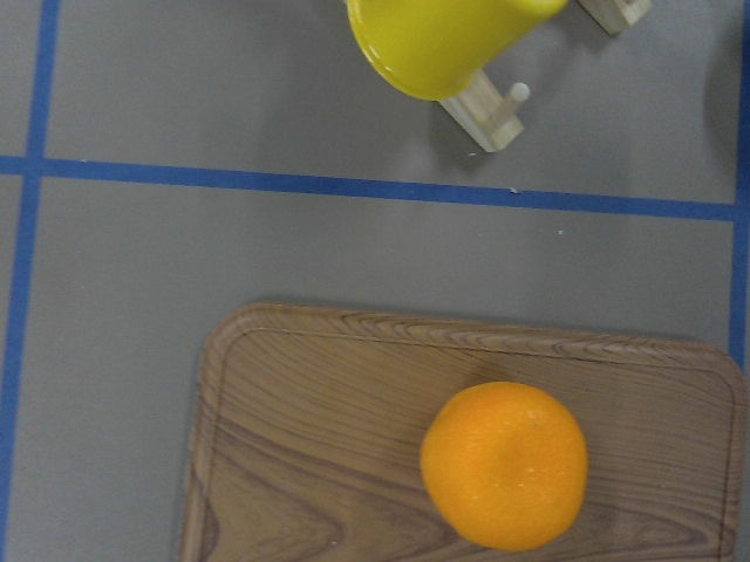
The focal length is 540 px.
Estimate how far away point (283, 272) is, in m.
0.30
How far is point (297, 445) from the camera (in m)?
0.28
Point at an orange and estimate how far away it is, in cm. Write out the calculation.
Location: (504, 463)
Edges: (421, 455), (586, 475)
Apparent span = √((586 − 421)² + (475 − 455)²) = 166 px
True span ≈ 7.7 cm
Distance from the camera = focal length × true span / apparent span = 540 × 7.7 / 166 = 25.0 cm
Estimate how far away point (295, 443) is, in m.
0.28
